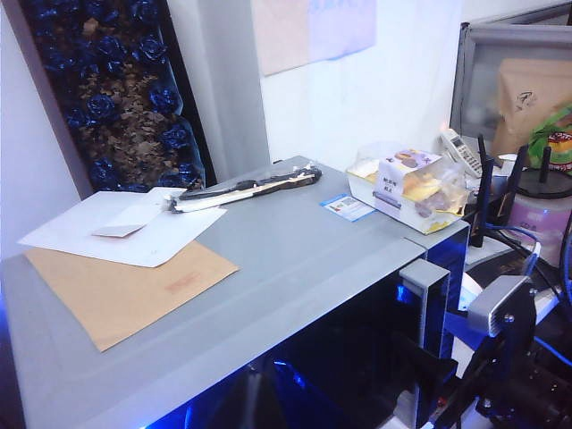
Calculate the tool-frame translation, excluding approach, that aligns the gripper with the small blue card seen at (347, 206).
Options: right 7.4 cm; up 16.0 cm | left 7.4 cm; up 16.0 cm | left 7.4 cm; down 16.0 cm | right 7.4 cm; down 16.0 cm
right 7.4 cm; down 16.0 cm
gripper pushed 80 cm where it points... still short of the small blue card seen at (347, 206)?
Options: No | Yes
No
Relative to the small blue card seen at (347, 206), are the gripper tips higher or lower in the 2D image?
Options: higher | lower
lower
